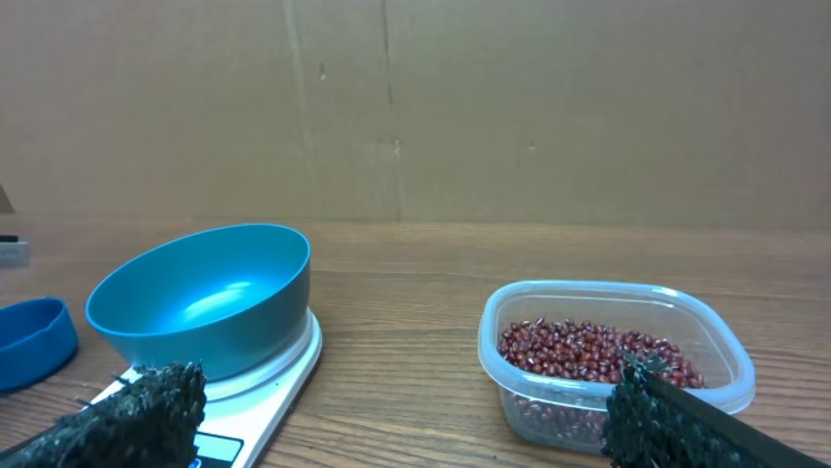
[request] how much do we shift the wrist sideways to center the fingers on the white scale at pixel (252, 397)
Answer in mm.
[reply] Left: 121 mm
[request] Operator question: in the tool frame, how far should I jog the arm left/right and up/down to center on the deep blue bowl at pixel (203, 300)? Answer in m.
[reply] Left: 0.203 m / down: 0.156 m
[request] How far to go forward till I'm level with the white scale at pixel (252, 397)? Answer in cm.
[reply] 16.3 cm
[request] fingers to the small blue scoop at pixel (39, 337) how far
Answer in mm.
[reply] 431 mm
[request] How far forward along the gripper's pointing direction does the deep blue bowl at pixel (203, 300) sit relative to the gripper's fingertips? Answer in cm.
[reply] 26.6 cm
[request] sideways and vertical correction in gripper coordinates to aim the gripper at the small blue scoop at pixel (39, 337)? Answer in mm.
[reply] Left: 330 mm / down: 166 mm
